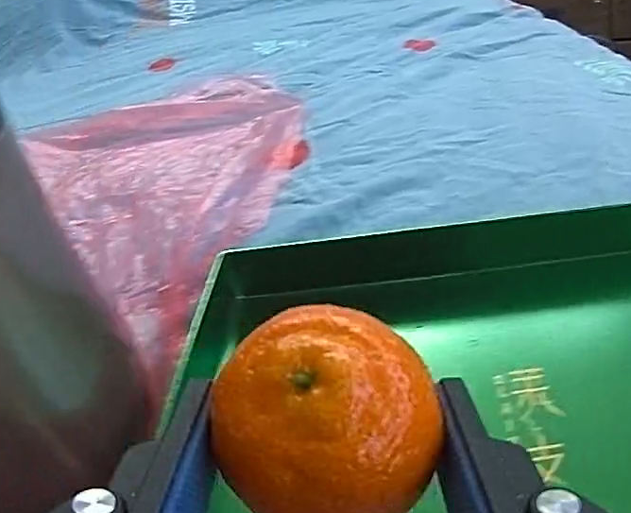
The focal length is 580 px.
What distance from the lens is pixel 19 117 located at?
0.717 m

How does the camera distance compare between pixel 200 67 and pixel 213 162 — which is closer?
pixel 213 162

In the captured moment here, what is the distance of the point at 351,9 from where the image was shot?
0.875 m

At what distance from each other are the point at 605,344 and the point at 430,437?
7.39 inches

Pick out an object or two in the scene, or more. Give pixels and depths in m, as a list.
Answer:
- blue bed (342, 53): 0.674 m
- tray (624, 396): 0.220 m

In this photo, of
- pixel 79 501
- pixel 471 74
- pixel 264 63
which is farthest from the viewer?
pixel 264 63

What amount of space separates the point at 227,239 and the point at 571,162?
23.8 centimetres

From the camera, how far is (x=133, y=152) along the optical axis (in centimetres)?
50.2

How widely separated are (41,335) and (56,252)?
0.109 feet

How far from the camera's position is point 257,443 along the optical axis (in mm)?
94

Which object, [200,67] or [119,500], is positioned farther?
[200,67]

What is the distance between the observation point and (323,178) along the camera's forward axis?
0.411 meters

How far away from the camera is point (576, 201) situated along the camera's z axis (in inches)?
13.14

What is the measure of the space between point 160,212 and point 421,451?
1.053 ft

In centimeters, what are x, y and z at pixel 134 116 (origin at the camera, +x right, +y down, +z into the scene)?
(-18.1, -13.8, 54.9)

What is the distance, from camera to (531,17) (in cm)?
76.5

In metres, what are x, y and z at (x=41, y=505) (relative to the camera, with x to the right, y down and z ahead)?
(-0.110, 0.100, 0.199)

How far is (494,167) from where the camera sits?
38.5 centimetres
